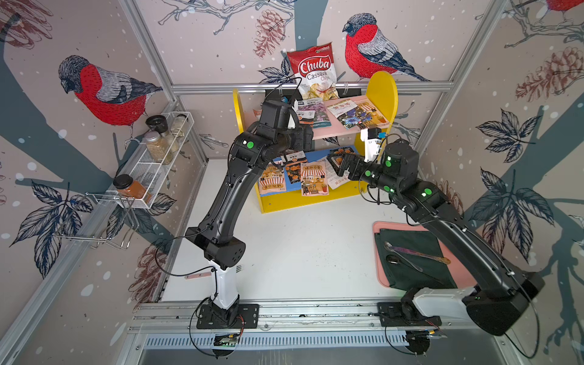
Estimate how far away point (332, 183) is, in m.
0.938
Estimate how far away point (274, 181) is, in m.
0.941
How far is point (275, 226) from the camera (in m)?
0.966
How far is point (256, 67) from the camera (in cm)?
91.7
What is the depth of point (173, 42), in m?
0.826
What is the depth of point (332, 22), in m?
0.803
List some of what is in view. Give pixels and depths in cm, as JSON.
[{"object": "black lid spice jar", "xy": [158, 123], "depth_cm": 74.1}, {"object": "beige spice jar", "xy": [158, 151], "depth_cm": 73.4}, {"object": "white wire spice rack", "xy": [137, 184], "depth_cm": 64.0}, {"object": "orange spice jar", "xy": [138, 191], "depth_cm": 64.2}]
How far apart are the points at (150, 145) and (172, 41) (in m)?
0.416
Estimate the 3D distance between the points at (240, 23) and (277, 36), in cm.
14.0
